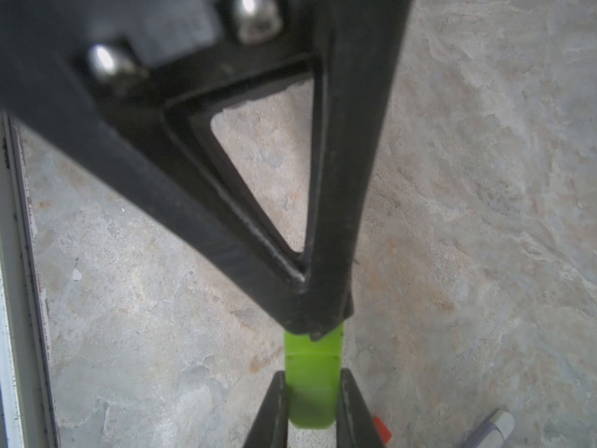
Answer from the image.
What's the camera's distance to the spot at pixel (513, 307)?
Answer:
Estimated at 243 millimeters.
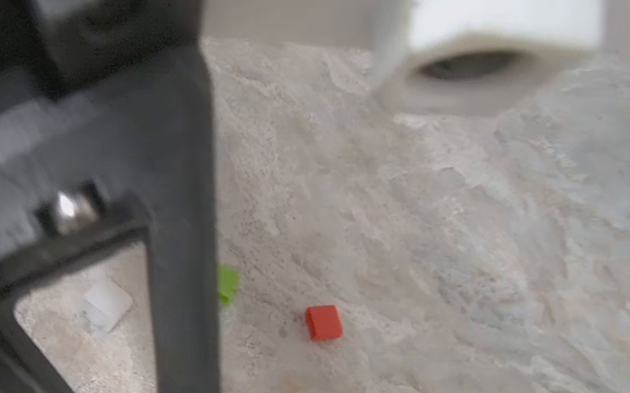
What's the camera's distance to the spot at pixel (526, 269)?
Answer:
Estimated at 379 millimeters.
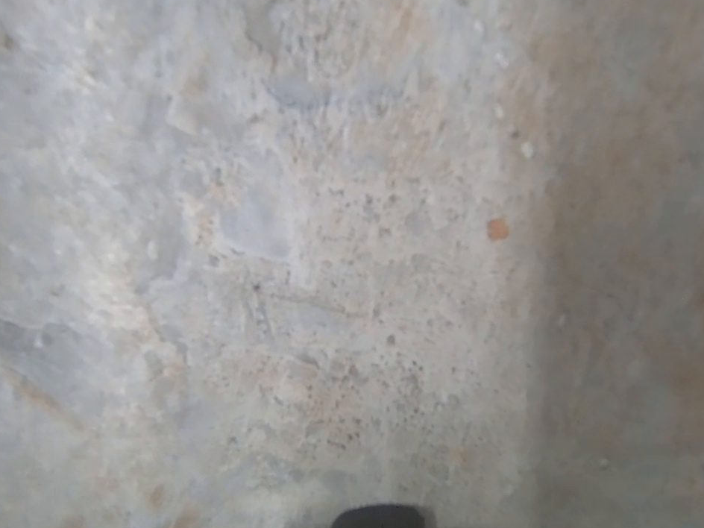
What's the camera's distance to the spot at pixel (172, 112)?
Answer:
Estimated at 79 millimeters.
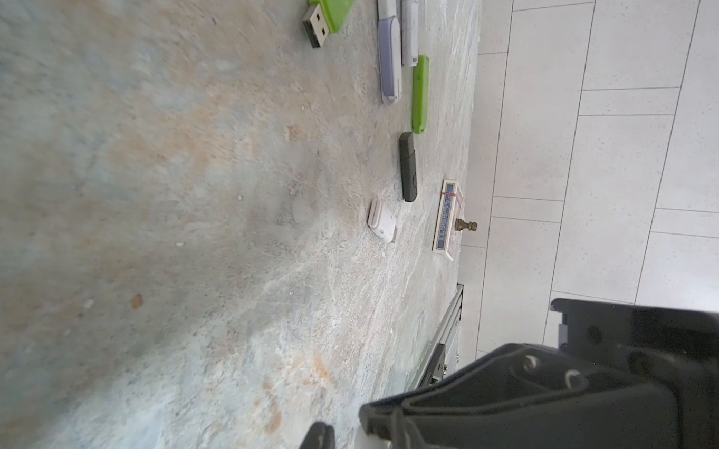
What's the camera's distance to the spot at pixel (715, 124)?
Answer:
Estimated at 517 millimeters.
